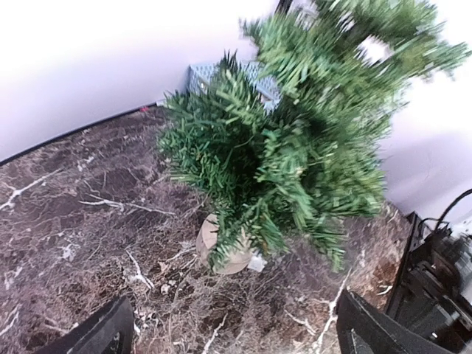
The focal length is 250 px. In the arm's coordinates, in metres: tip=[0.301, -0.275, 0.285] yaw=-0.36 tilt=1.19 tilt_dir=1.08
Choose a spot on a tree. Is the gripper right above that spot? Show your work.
Tree: pixel (287, 169)
Going straight down, the gripper lands at: (171, 349)
Offset right in the image ≈ 0.033 m
Offset up in the image ≈ 0.084 m
Image right, in the arm's axes = (cos(yaw), sin(yaw)) = (cos(-0.36), sin(-0.36)) = (0.936, -0.352)
Image up, in the arm's axes = (-sin(yaw), cos(yaw)) = (0.352, 0.936)
Move = offset right × image right + offset up × image up = 0.033 × (0.936, -0.352) + 0.084 × (0.352, 0.936) = (0.060, 0.067) m
Goal = tip + move = (0.301, -0.275) + (0.060, 0.067) = (0.361, -0.208) m
Length of the move = √(0.060² + 0.067²) = 0.090 m
Lined up (within 0.02 m)? 0.090 ≥ 0.02, so no
